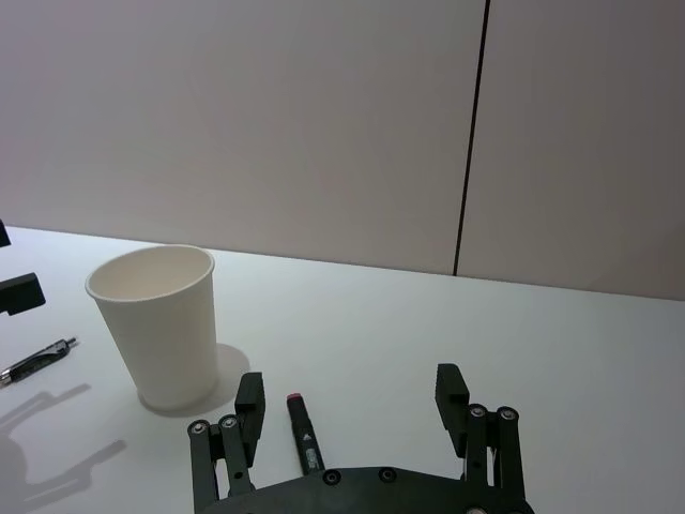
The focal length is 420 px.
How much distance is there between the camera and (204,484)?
0.379 ft

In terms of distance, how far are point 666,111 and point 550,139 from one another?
9.5 cm

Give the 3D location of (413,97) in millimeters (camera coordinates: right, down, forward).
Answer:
(76, -165, 435)

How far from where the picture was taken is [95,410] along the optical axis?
334 mm

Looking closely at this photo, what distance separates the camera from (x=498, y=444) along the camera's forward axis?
0.427 feet

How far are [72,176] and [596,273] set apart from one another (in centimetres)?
70.0

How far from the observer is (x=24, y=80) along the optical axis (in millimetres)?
544

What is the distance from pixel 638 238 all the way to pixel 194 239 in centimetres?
55.1

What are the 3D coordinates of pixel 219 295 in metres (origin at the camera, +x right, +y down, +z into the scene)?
(-0.141, 0.044, 0.493)

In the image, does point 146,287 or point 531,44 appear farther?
point 531,44

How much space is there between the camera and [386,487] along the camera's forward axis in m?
0.101

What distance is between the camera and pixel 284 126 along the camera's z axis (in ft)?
1.609

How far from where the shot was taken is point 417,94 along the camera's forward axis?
43.2 centimetres

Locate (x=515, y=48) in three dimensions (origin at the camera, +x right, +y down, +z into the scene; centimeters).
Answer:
(16.2, -19.4, 38.8)

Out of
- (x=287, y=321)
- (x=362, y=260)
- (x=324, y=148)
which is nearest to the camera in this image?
(x=287, y=321)

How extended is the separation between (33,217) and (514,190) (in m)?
0.702

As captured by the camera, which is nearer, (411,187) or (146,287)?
(146,287)

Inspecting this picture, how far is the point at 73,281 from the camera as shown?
515 millimetres

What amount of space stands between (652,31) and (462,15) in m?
0.157

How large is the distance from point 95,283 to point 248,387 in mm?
208

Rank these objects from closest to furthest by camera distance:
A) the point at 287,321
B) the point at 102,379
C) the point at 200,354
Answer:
the point at 200,354 → the point at 102,379 → the point at 287,321

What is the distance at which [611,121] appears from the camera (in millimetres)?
393

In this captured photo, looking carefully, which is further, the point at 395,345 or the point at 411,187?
the point at 411,187
